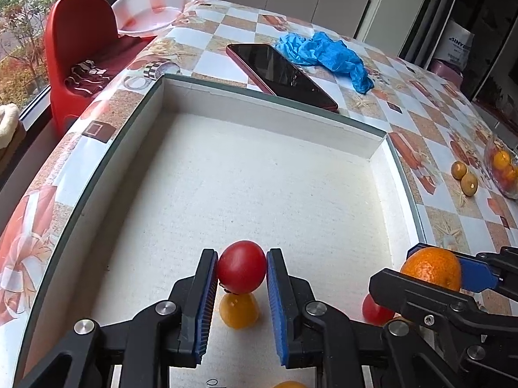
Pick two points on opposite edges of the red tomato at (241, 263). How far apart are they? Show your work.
Actual size ~ 2.3 cm
Endpoints: (241, 240), (241, 293)
Apparent size = 293 - 240 = 53 px
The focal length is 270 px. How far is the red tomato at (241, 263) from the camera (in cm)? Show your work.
Distance = focal length * actual size / apparent size = 270 * 2.3 / 53 = 11.7 cm
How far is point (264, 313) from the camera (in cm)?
13.6
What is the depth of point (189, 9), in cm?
44.4
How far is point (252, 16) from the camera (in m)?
0.476
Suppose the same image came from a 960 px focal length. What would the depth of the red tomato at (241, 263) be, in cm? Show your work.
Distance = focal length * actual size / apparent size = 960 * 2.3 / 53 = 41.7 cm
